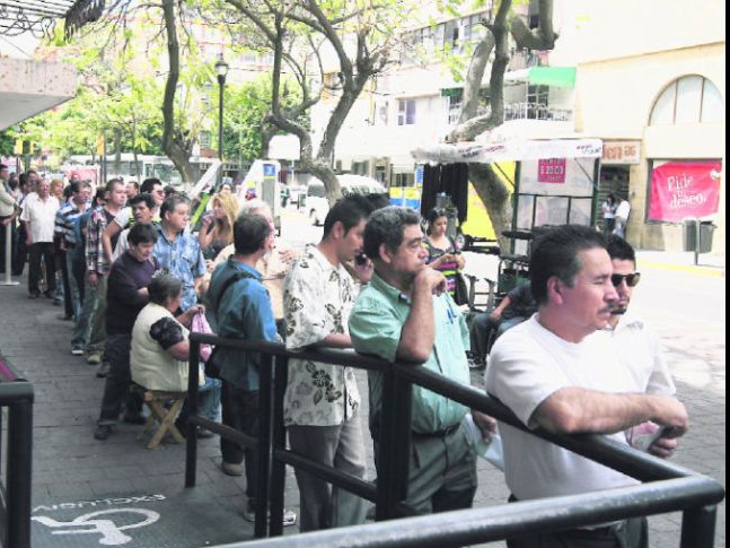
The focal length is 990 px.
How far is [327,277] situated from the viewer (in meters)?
4.56

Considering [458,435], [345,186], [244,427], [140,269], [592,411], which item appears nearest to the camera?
[592,411]

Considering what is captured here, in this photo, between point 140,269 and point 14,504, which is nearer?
point 14,504

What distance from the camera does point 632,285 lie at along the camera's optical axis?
14.3ft

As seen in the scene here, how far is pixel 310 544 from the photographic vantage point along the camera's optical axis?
1549 mm

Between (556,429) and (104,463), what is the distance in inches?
184

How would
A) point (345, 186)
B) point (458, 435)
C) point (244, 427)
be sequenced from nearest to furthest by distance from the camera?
point (458, 435) < point (244, 427) < point (345, 186)

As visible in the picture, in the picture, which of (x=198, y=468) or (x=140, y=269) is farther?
(x=140, y=269)

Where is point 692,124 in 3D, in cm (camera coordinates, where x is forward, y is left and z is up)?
(2910, -964, 439)

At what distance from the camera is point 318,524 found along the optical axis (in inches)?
179

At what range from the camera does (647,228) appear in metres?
30.7

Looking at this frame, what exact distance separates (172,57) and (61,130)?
4622cm

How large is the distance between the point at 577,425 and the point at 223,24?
19.2m

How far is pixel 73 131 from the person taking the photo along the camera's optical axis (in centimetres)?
5815

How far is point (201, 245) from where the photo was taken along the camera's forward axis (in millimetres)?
9736

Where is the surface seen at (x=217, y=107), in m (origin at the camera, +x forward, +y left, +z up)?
(39.88, 5.98, 6.71)

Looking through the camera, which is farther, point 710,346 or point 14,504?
point 710,346

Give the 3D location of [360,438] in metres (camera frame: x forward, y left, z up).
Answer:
(4.68, 0.02, -0.78)

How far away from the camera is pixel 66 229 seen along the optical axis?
38.9ft

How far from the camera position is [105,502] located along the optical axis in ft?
18.9

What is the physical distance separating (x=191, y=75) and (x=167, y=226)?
15620 mm

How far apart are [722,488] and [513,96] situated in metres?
40.2

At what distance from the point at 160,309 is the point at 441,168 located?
8.97m
